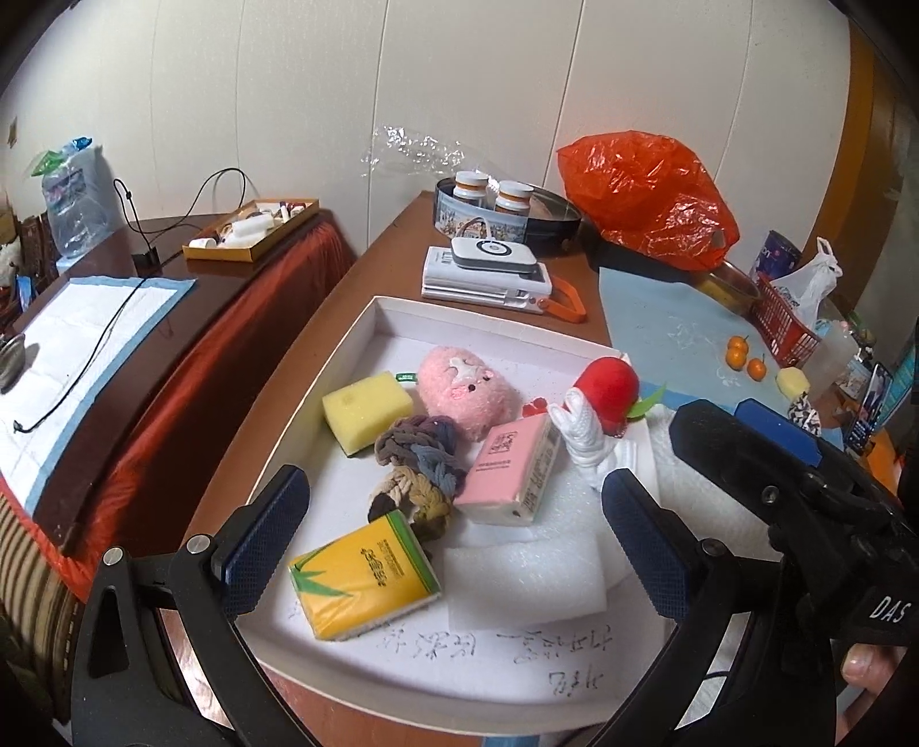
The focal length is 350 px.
camera range to the pink tissue pack near (x=505, y=481) ... 199 mm
camera range to the white tray near (x=409, y=673) ... 146 mm
camera range to the yellow sponge near (x=365, y=408) ... 241 mm
camera range to the yellow tissue pack near (x=365, y=579) ... 154 mm
object length the pink tissue pack near (x=505, y=481) ... 80 mm
